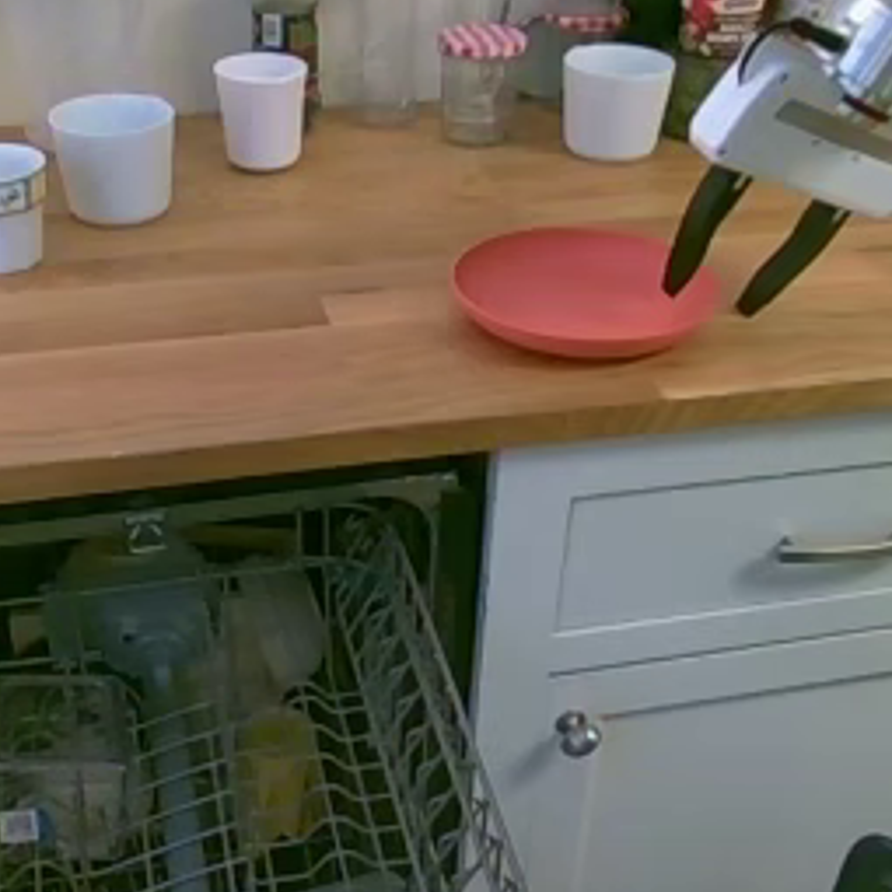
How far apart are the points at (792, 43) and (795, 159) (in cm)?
7.7
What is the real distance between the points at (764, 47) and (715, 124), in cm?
5.1
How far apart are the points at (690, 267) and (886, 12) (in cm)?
19.2
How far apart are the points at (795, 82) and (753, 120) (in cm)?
3.2
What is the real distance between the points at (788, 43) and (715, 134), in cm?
6.7
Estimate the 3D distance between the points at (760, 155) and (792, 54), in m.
0.064
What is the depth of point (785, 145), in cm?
89.0
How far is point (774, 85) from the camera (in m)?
0.851
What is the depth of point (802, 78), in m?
0.855
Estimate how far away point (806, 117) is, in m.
0.883
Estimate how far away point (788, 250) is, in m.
0.989
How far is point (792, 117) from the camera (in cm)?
87.9
